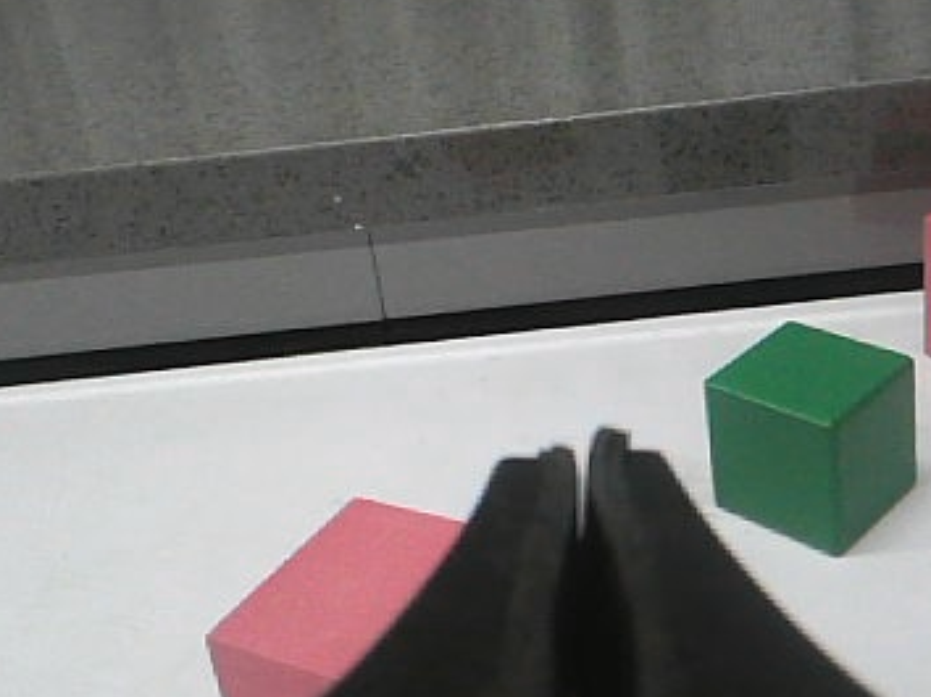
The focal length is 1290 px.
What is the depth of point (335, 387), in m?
0.538
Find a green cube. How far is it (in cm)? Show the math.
Location: (813, 408)
Edge pixels: (808, 326), (814, 545)
Size in the image = √((814 - 808)² + (545 - 326)²) = 219 px
True size ≈ 7.2 cm
Distance = focal length × true size / size in the image = 1290 × 7.2 / 219 = 42.4 cm
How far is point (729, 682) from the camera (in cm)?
7.9
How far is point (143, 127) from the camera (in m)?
0.574
